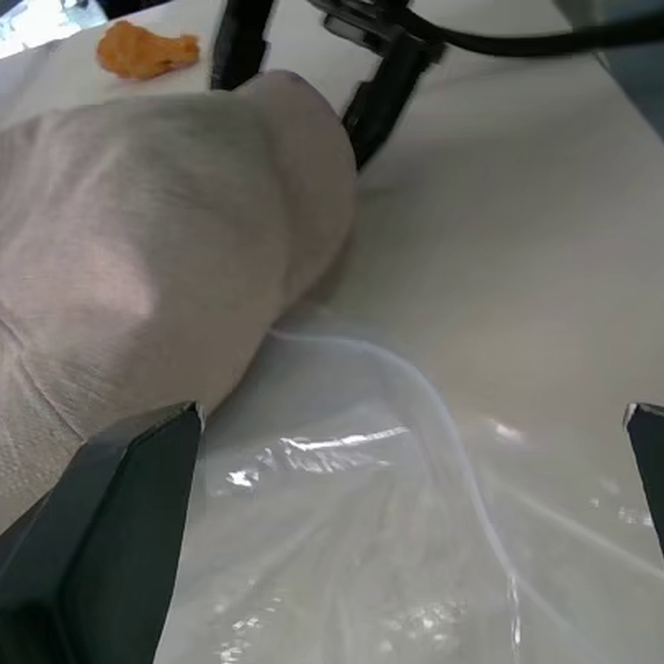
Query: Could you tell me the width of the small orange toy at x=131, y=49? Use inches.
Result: roughly 1.1 in
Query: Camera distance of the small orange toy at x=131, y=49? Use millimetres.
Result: roughly 401 mm
